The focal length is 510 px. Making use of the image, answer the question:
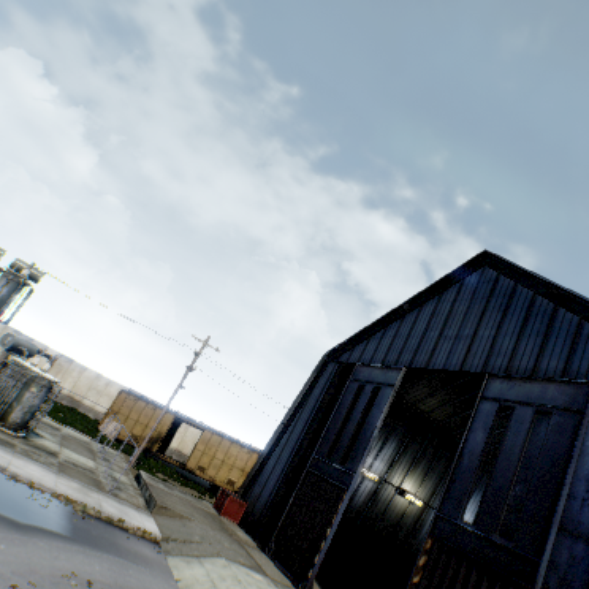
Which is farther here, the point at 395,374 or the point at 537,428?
the point at 395,374

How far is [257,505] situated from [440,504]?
48.3 ft

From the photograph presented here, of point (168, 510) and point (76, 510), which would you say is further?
point (168, 510)

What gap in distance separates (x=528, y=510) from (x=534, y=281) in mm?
9292

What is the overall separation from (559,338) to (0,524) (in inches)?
722

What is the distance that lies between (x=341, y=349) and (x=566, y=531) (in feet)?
62.0

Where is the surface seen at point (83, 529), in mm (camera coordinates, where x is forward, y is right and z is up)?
(18130, -6972, -7851)

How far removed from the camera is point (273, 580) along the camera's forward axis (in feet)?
70.1

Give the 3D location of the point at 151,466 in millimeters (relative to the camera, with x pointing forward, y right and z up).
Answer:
(37604, -9914, -12098)

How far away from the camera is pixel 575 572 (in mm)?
13040

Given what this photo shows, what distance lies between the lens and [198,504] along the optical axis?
29.7 m

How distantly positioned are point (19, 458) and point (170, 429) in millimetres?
24314

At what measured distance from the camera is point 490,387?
62.2 feet

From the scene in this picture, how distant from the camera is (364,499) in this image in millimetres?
34803

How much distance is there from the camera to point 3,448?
22105 millimetres

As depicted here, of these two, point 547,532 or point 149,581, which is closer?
point 547,532

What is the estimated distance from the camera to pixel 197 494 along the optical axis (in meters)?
37.8

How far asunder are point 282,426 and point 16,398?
14745 mm

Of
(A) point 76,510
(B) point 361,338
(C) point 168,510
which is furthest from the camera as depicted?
(B) point 361,338

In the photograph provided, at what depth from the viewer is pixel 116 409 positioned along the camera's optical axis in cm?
4317

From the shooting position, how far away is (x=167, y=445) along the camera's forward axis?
45.2 meters

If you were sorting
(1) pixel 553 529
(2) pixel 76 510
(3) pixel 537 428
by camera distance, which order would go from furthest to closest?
(2) pixel 76 510 > (3) pixel 537 428 > (1) pixel 553 529

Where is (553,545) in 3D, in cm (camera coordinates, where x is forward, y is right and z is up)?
(1391, 723, -695)
